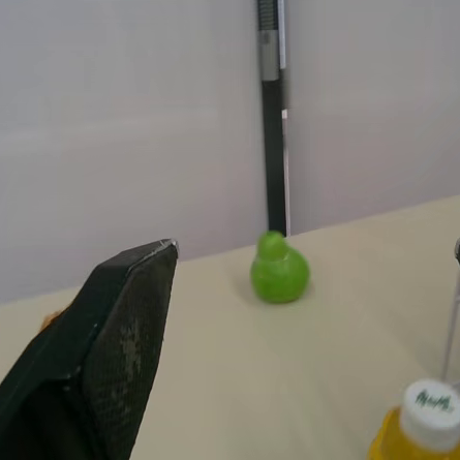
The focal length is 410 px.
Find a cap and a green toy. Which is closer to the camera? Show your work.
Cap: pixel (432, 412), depth ≈ 19.5 cm
Green toy: pixel (278, 271), depth ≈ 49.0 cm
Comparison: 19.5 < 49.0
Closer to the camera: cap
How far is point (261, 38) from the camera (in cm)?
63.2
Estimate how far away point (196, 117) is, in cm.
64.8
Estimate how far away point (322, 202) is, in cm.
80.1
